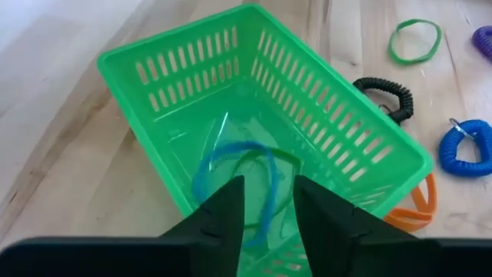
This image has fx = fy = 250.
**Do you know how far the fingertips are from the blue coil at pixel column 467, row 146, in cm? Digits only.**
18.7

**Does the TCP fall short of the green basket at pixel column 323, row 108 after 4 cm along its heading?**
Yes.

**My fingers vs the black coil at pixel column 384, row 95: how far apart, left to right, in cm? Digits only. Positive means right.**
10.9

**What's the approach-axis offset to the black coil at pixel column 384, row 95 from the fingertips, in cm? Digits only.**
12.1

